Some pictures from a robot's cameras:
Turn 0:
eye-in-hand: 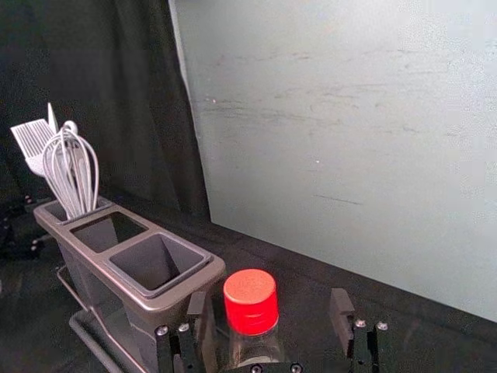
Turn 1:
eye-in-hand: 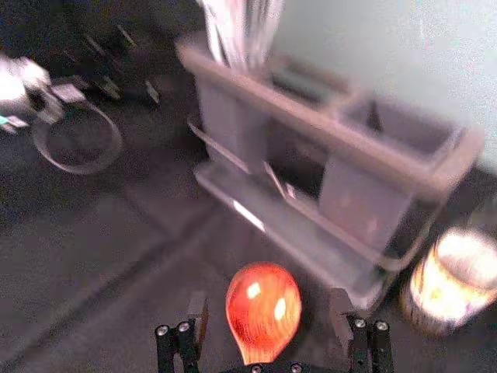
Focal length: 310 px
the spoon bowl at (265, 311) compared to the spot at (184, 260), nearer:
the spoon bowl at (265, 311)
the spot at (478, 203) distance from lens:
13.8 inches
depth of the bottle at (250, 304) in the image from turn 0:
6.4 inches
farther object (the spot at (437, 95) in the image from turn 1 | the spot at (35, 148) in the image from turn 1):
the spot at (437, 95) in the image from turn 1
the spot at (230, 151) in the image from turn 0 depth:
35.6 inches
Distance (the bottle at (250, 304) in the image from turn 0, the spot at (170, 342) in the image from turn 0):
1.9 inches
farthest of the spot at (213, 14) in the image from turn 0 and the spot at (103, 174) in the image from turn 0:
the spot at (103, 174) in the image from turn 0
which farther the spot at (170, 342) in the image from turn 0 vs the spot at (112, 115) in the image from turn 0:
the spot at (112, 115) in the image from turn 0
